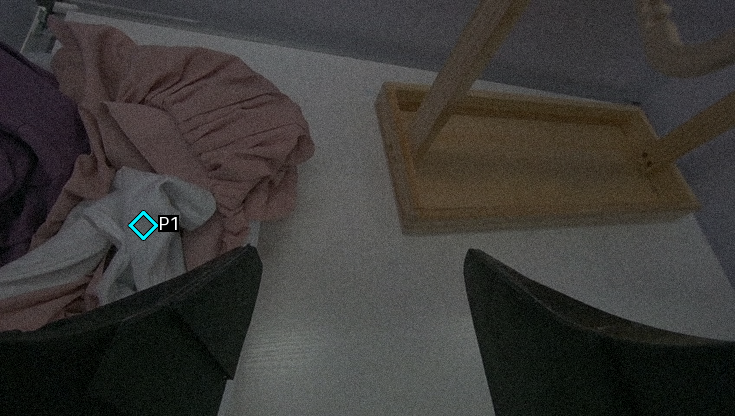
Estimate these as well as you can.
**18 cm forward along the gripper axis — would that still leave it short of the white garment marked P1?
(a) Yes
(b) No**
(b) No

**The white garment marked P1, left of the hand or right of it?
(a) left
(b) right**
(a) left

